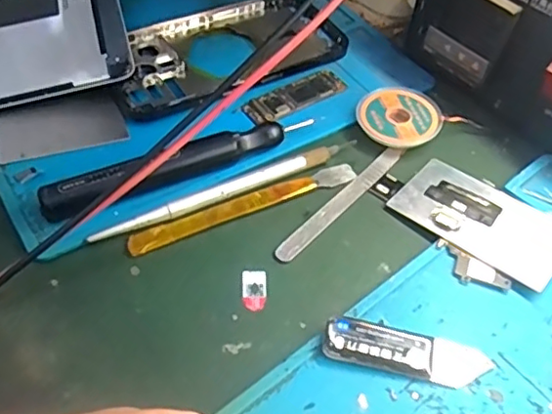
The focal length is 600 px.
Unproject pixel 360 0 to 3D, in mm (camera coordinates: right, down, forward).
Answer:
(58, -144, 418)

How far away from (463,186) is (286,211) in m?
0.09

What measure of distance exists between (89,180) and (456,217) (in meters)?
0.18

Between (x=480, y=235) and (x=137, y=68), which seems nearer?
(x=480, y=235)

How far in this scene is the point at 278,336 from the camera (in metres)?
0.25

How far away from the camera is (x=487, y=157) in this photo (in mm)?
327

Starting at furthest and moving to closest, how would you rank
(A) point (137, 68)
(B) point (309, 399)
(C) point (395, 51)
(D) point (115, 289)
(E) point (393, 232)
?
(C) point (395, 51)
(A) point (137, 68)
(E) point (393, 232)
(D) point (115, 289)
(B) point (309, 399)

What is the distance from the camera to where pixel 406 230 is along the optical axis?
0.29 m

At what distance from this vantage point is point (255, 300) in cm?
26.4

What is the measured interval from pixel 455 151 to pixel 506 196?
39 millimetres

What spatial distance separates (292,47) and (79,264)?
0.14m

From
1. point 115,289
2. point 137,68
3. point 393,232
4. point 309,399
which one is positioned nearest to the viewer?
point 309,399

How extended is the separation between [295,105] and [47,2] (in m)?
0.17

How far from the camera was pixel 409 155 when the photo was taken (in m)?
0.32

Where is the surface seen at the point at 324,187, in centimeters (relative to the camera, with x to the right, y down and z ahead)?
(2.5, -1.0, 30.6)

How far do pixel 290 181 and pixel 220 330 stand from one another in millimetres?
89

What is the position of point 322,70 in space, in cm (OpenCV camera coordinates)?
(2.8, -8.1, 35.8)

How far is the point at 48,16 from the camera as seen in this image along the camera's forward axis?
1.184 feet

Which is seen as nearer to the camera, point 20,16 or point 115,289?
point 115,289

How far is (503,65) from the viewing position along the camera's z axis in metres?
0.32

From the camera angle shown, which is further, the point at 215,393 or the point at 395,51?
the point at 395,51

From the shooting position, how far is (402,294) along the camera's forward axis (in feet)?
0.87

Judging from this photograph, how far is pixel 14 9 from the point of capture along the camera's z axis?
364 millimetres
